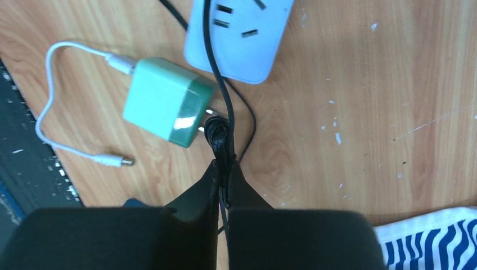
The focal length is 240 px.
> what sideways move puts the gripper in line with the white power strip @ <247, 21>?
Right by 0.012 m.
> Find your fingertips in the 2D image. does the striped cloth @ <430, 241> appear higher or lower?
Lower.
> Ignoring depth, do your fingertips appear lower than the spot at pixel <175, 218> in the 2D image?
No.
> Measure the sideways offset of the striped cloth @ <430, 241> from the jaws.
Right by 0.152 m.
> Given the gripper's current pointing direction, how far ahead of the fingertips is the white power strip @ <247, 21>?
0.040 m.
